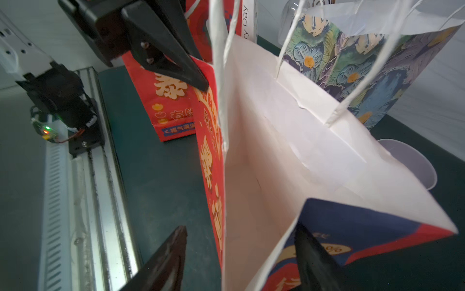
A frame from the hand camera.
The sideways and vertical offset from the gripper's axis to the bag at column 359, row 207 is 50 mm to the right and 35 mm up.
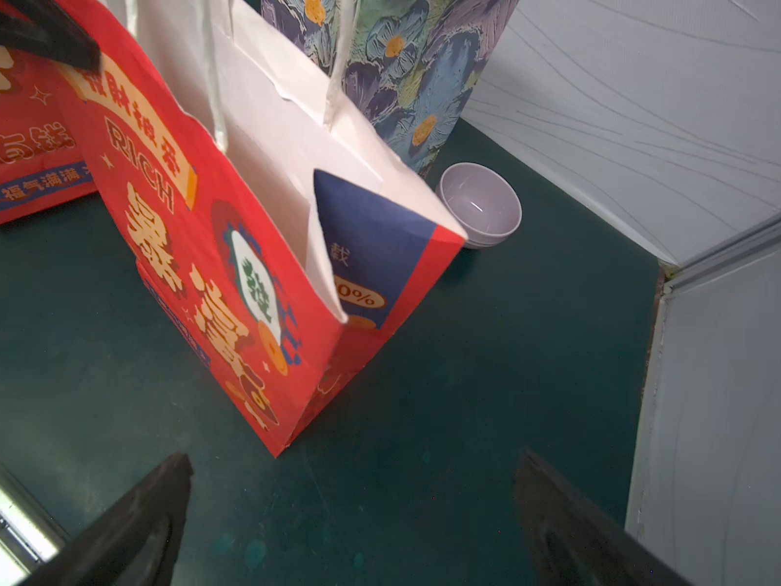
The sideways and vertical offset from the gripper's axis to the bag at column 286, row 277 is 24 mm to the left and 36 mm up.
